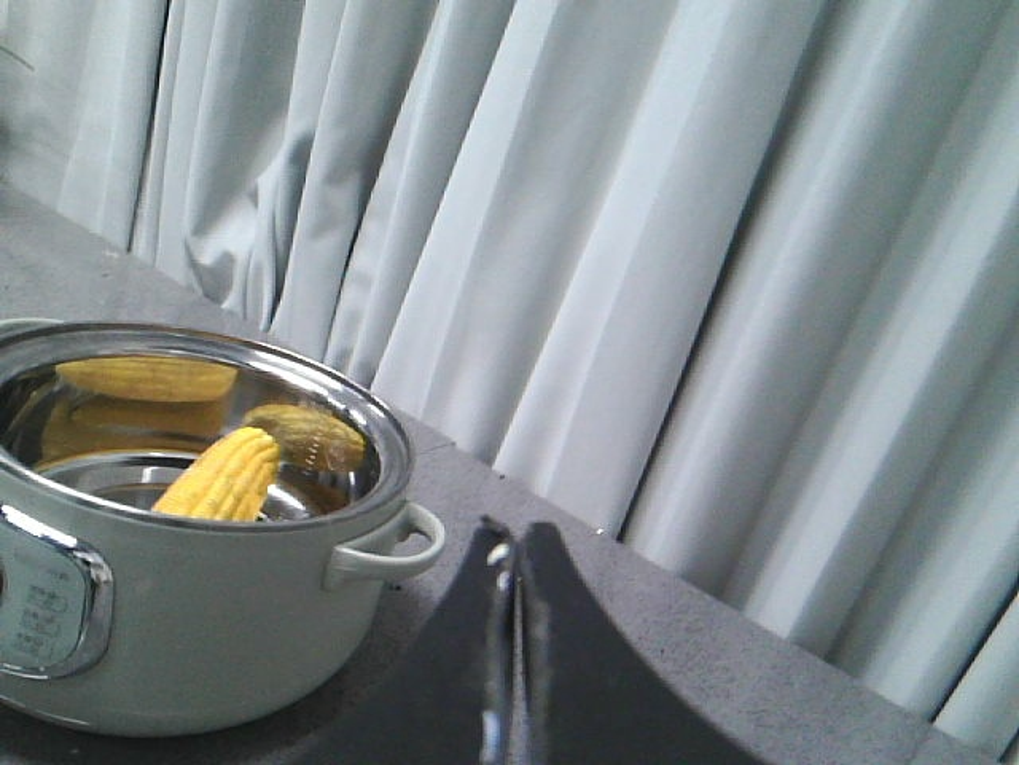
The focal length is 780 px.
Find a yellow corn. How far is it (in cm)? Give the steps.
Pixel: (316, 439)
Opposite edges: (297, 466), (310, 406)
Apparent span = √((310 − 297)² + (466 − 406)²) = 61 px
True span ≈ 4.2 cm
Depth = focal length × true span / apparent span = 780 × 4.2 / 61 = 53.7 cm
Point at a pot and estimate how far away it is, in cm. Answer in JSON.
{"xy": [150, 622], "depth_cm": 33.9}
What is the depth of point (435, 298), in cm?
83.1
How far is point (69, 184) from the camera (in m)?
1.12
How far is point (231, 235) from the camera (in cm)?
97.2
